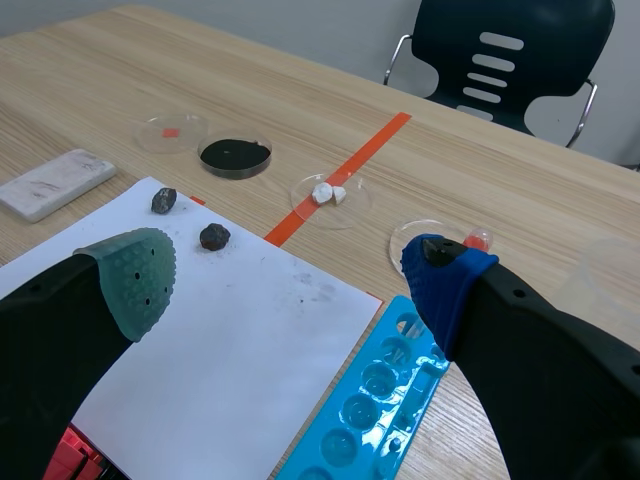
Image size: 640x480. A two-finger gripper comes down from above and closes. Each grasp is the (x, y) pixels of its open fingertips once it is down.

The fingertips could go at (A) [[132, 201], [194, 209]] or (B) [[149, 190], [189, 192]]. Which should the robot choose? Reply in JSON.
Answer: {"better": "A", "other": "misses"}

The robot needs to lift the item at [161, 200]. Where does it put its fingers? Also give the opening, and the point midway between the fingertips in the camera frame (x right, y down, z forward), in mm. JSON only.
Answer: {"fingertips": [[134, 219], [193, 190]], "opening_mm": 68, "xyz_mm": [-168, -35, 407]}

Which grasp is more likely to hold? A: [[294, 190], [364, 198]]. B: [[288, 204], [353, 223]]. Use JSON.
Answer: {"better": "A", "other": "misses"}

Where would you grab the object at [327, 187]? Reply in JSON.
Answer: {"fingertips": [[305, 191], [351, 203]]}

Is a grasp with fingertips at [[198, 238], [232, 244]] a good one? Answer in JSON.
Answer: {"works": true}

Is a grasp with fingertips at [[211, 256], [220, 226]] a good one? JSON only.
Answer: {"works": true}

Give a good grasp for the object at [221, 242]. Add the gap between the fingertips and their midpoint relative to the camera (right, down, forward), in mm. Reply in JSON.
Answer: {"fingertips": [[208, 264], [222, 219]], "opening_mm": 58, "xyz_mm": [-107, 3, 378]}

